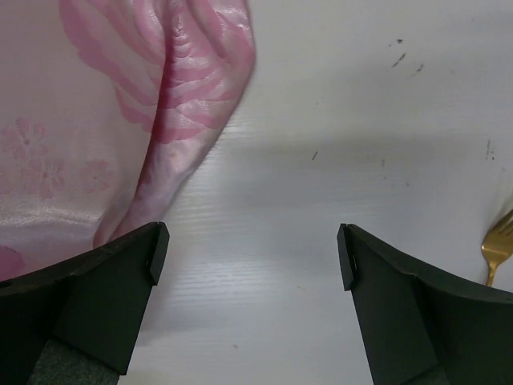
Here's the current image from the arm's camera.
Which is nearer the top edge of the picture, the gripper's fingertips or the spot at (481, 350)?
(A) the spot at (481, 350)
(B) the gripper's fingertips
(B)
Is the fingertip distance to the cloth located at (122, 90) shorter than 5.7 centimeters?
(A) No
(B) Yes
(A)
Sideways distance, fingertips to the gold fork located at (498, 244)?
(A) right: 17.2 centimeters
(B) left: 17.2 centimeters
(A)
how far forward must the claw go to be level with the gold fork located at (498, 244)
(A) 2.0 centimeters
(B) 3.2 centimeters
(B)
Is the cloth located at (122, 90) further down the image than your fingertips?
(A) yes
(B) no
(B)
